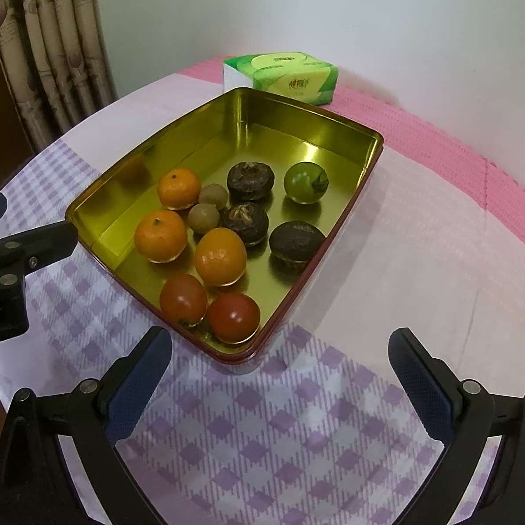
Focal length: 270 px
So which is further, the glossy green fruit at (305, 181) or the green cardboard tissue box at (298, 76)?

green cardboard tissue box

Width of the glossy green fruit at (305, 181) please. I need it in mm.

36

